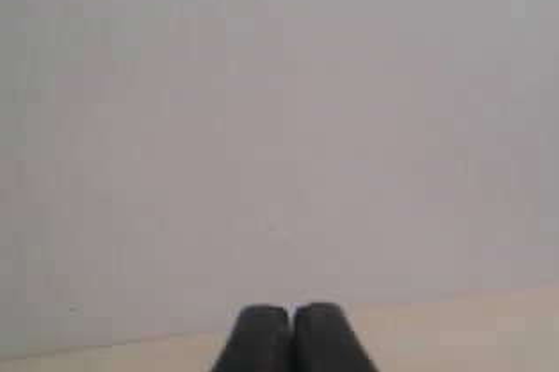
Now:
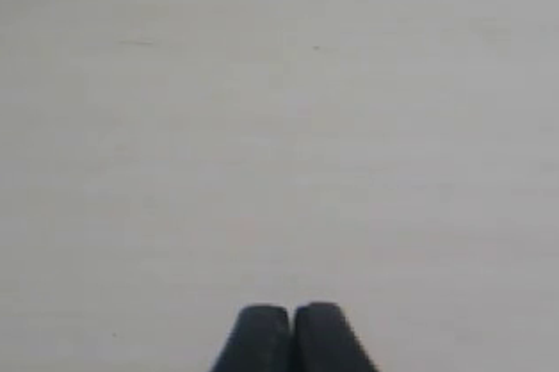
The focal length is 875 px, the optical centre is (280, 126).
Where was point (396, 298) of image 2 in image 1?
out of view
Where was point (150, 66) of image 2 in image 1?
out of view
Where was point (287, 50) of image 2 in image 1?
out of view
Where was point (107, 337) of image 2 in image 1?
out of view
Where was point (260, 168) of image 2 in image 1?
out of view
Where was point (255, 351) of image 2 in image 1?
on the gripper
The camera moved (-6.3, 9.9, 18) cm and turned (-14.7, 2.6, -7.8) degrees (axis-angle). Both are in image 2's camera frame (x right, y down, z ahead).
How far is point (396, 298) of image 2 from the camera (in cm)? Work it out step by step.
In image 1: out of view, so can't triangulate
Depth ~ 38.3 cm
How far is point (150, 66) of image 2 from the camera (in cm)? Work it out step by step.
In image 1: out of view, so can't triangulate
Depth ~ 54.1 cm
